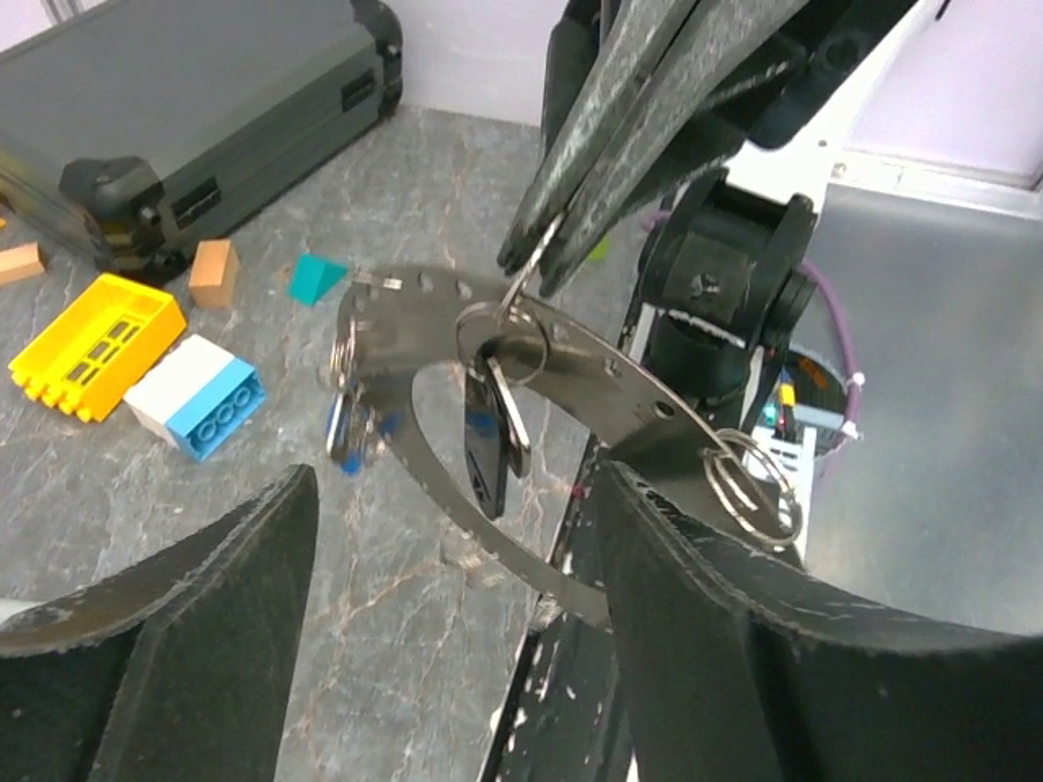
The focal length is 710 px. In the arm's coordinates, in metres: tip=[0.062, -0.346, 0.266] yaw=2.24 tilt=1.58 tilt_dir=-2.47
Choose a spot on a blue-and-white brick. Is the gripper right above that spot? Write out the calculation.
Blue-and-white brick: at (196, 395)
Spot straight below the gripper: (480, 760)
Gap right in the image ≈ -0.176 m
Gap up in the image ≈ 0.204 m
Image right, in the arm's axes = (cos(yaw), sin(yaw)) = (cos(2.24), sin(2.24)) = (-0.620, 0.784)
Image up, in the arm's axes = (-sin(yaw), cos(yaw)) = (-0.784, -0.620)
Move = gap right × image right + gap up × image up = -0.176 × (-0.620, 0.784) + 0.204 × (-0.784, -0.620) = (-0.051, -0.264) m
New position = tip + move = (0.062, -0.346) + (-0.051, -0.264) = (0.011, -0.610) m
Length of the move = √((-0.051)² + (-0.264)²) = 0.269 m
Lined up (within 0.02 m)? 0.269 ≥ 0.02, so no
